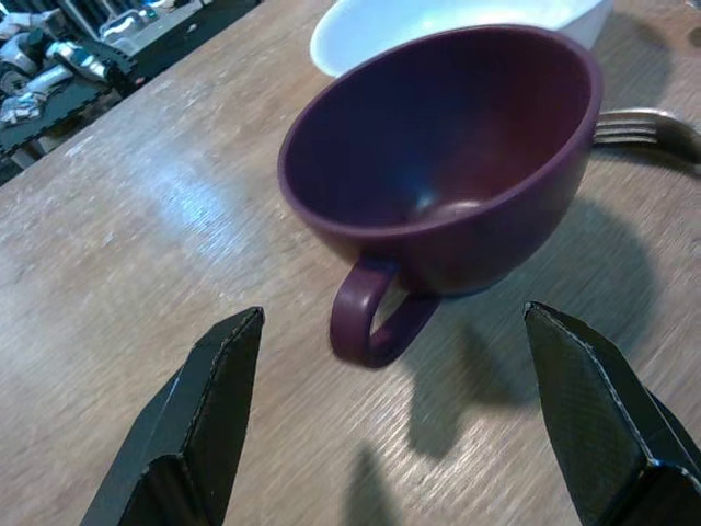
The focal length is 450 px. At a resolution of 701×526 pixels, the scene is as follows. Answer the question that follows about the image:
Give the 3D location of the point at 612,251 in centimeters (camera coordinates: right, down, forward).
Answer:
(8.9, -0.4, 15.4)

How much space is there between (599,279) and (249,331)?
0.12 meters

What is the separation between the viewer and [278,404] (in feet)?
0.54

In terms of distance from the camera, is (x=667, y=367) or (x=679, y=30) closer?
(x=667, y=367)

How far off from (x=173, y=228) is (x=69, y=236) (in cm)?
10.3

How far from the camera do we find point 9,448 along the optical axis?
0.659 feet

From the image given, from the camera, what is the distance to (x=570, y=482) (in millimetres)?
83

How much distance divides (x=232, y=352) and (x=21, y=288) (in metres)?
0.29

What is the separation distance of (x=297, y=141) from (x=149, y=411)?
110mm

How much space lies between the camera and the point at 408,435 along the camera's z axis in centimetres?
14.0

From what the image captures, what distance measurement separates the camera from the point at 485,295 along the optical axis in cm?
16.1

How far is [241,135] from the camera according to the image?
313mm

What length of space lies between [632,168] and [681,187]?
0.062ft

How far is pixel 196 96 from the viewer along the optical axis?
15.42 inches

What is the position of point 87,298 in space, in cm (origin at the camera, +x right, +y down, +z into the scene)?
(-15.6, 2.1, 25.7)

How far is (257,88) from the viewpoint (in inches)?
14.02

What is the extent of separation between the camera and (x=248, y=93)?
35.5cm

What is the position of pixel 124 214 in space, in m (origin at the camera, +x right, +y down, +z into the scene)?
(-0.159, -0.034, 0.305)

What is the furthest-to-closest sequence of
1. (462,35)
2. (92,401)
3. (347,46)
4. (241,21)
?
1. (241,21)
2. (347,46)
3. (92,401)
4. (462,35)

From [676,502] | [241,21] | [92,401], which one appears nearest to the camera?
[676,502]

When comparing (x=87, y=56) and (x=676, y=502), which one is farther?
(x=87, y=56)

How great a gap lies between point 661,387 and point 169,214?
266 millimetres

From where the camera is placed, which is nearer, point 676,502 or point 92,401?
point 676,502
